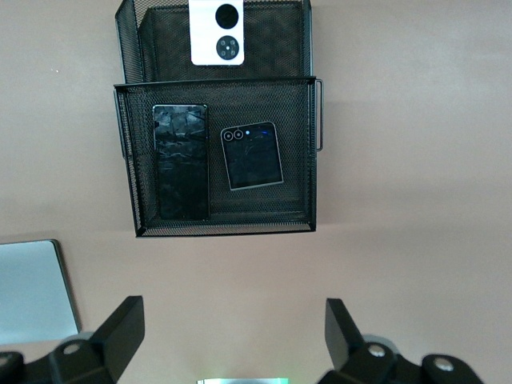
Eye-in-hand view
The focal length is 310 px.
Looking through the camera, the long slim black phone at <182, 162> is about 414 mm away.
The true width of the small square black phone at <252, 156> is 70 mm.
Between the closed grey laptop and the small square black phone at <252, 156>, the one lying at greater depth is the closed grey laptop.
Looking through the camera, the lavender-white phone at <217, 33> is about 419 mm away.
